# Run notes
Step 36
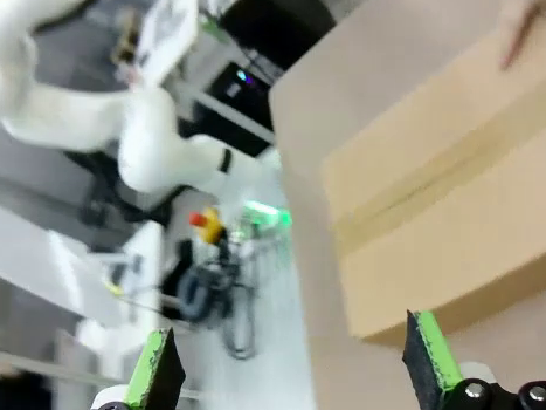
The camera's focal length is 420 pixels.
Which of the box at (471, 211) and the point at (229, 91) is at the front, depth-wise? the box at (471, 211)
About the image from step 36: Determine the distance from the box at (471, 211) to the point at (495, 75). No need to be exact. 6 inches
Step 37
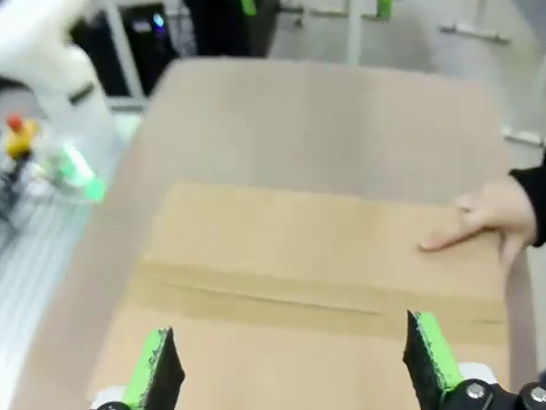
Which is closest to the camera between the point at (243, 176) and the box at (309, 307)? the box at (309, 307)
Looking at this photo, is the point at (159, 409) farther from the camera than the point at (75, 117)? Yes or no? no
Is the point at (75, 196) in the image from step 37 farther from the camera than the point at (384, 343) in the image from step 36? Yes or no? yes
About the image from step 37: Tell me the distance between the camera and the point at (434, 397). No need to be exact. 4 inches
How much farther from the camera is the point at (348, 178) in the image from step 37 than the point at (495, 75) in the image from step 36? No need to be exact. 7 inches
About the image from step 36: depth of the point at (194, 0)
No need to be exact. 74 inches
